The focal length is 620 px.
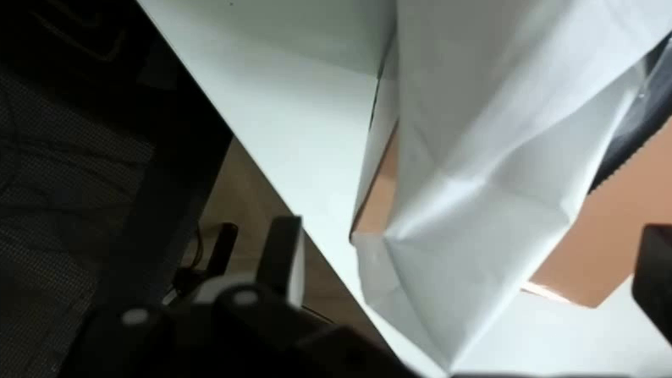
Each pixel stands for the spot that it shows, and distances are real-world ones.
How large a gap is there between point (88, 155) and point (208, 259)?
1417mm

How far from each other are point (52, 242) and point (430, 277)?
1.276 feet

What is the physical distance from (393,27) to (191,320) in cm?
24.0

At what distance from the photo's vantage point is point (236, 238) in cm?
180.0

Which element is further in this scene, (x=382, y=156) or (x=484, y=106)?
(x=382, y=156)

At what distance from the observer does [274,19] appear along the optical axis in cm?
33.2

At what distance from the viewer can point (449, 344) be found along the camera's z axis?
0.155 metres

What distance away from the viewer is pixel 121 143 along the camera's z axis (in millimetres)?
486

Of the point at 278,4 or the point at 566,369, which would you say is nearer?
the point at 278,4

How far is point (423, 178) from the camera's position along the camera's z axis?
0.503 feet

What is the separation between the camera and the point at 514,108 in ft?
0.485

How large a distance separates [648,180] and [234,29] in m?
0.225

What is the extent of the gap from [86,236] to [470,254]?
38.7 cm

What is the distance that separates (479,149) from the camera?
0.503 feet

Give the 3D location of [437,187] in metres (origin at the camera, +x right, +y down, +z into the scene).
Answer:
(0.026, 0.000, 0.155)

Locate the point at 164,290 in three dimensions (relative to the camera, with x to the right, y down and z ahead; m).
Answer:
(-0.131, 0.077, 0.482)

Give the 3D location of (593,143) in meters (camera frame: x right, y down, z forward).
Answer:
(0.077, -0.014, 0.182)

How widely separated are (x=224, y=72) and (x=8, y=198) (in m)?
0.208

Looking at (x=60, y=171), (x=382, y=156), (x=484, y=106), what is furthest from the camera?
(x=60, y=171)

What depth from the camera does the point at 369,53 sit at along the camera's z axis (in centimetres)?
33.8

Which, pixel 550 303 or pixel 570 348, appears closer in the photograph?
pixel 550 303

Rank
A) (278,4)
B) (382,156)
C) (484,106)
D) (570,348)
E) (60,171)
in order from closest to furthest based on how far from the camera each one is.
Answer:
(484,106), (382,156), (278,4), (60,171), (570,348)

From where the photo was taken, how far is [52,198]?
469 mm
